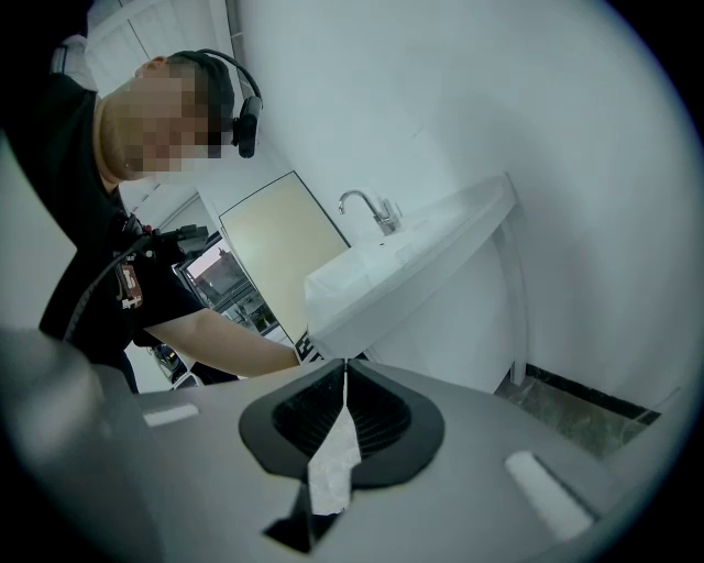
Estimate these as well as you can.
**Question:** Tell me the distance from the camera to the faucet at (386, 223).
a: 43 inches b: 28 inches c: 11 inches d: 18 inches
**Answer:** b

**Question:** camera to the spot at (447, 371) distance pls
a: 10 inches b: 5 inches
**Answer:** a

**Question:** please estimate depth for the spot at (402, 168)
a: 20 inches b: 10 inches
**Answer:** a

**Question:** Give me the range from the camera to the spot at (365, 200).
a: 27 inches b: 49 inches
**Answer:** a

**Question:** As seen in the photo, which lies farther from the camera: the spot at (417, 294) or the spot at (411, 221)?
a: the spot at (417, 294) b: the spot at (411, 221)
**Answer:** b

